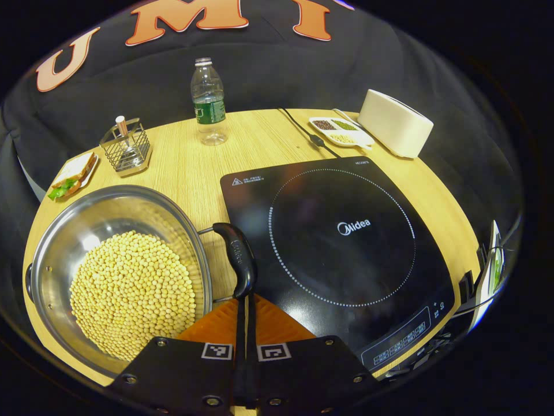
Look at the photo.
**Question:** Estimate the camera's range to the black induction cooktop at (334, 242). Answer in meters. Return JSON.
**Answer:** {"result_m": 0.186}

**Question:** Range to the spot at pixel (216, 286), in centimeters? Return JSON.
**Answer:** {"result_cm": 18.2}

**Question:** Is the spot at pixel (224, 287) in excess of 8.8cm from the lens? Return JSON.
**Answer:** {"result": true}

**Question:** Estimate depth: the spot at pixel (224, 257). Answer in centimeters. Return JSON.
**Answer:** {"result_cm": 20.7}

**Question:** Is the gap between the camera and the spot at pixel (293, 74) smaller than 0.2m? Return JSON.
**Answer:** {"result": false}

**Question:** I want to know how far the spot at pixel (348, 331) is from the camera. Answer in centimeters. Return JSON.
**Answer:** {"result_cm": 12.9}

